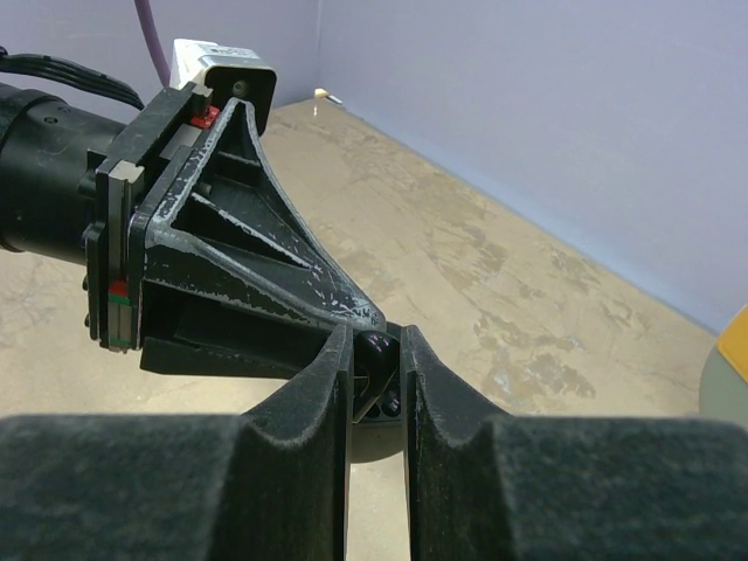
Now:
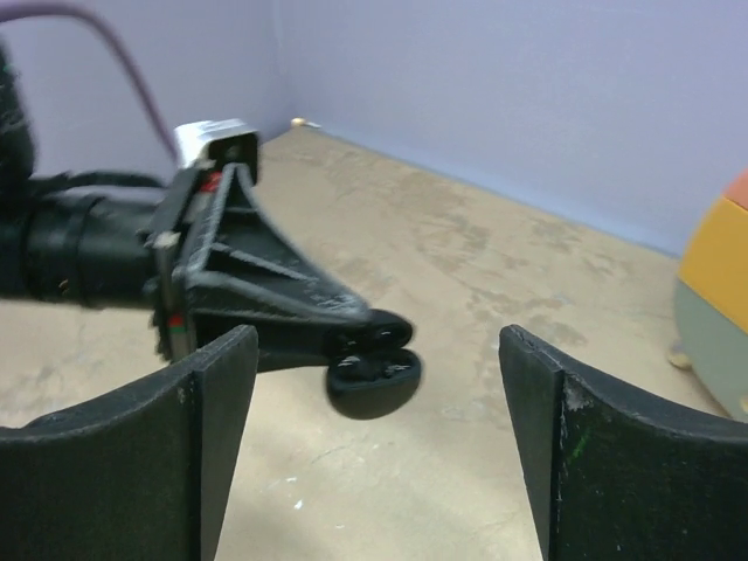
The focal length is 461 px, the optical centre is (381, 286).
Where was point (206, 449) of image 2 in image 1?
on the gripper
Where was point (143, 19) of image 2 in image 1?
out of view
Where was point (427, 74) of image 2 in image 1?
[473, 72]
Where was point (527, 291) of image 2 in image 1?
[539, 326]
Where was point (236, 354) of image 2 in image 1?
on the gripper
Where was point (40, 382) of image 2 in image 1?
out of view
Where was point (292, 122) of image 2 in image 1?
[314, 91]
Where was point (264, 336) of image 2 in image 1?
moved
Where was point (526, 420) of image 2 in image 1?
on the gripper
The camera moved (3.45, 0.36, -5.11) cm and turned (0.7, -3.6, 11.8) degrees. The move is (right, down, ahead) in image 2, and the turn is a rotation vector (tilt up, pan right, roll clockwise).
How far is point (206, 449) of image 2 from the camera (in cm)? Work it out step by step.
In image 1: it moves with the camera, so can't triangulate
Estimated depth ≈ 10.6 cm
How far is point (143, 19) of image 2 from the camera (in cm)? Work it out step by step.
In image 1: out of view, so can't triangulate
Estimated depth ≈ 60.7 cm
